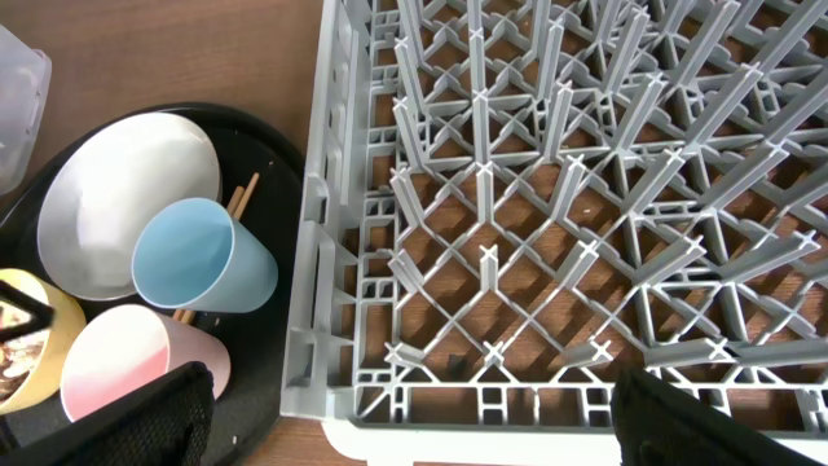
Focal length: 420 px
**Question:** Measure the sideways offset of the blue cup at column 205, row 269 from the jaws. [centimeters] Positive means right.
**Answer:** -16.1

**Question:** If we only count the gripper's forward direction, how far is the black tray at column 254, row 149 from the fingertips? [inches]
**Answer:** 12.8

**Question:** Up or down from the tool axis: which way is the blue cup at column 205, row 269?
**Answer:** down

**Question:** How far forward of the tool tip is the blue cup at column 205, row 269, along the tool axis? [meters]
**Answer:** 0.211

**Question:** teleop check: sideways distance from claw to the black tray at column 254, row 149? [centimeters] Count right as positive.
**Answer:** -15.1

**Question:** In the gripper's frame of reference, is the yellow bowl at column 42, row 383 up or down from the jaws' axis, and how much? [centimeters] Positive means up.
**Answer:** -16.6

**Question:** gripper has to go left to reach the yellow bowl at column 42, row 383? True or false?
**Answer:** true

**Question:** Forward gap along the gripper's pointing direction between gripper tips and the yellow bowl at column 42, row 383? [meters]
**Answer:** 0.167

